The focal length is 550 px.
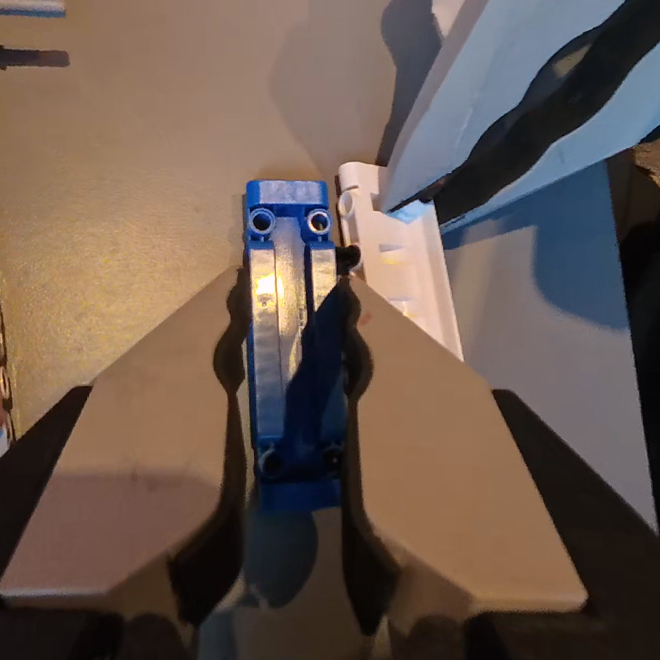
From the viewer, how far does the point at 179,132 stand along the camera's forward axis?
15.4cm

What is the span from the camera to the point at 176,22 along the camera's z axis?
0.523 feet

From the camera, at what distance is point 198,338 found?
10.5 centimetres

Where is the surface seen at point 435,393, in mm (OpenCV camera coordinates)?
(17, 11, 94)

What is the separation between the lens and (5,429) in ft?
0.378

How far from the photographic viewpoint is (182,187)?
0.499 ft

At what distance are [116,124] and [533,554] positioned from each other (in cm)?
14.2

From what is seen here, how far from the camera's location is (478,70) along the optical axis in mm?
138

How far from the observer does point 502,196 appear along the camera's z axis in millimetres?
161

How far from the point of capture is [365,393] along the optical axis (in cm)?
9.5

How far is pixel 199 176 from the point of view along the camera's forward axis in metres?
0.154

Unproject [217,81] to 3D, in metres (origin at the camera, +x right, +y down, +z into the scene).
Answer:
(-0.034, -0.073, 0.161)

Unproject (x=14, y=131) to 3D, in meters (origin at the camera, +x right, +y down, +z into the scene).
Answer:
(-0.082, -0.051, 0.137)
